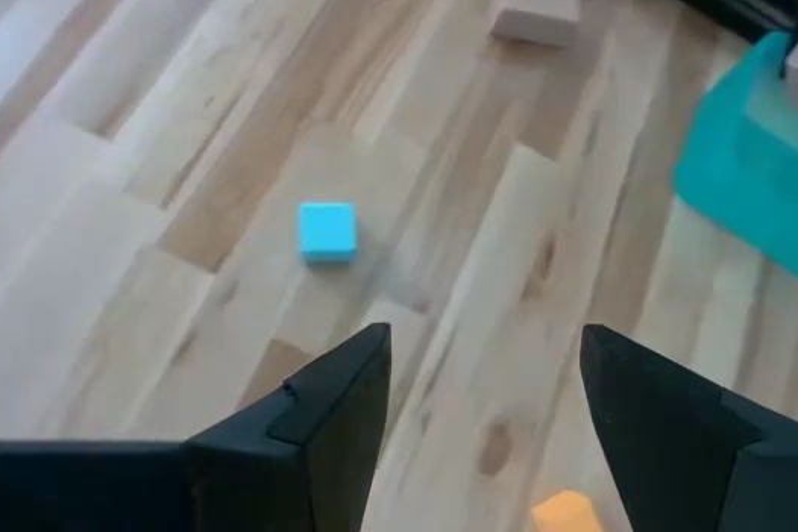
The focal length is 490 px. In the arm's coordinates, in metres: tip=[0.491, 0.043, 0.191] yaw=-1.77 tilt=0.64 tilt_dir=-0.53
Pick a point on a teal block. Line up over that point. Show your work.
Teal block: pixel (326, 231)
Going straight down, the gripper lands at: (388, 376)
Offset right in the image ≈ -0.042 m
Offset up in the image ≈ 0.079 m
Image right, in the arm's axes = (cos(yaw), sin(yaw)) = (cos(-1.77), sin(-1.77)) = (-0.198, -0.980)
Image up, in the arm's axes = (-sin(yaw), cos(yaw)) = (0.980, -0.198)
Move = offset right * image right + offset up * image up = -0.042 * (-0.198, -0.980) + 0.079 * (0.980, -0.198) = (0.086, 0.026) m
Target = tip + move = (0.491, 0.043) + (0.086, 0.026) = (0.577, 0.069) m
Length of the move = sqrt(0.086^2 + 0.026^2) = 0.090 m
Lined up before the move (within 0.02 m)? 0.090 >= 0.02, so no
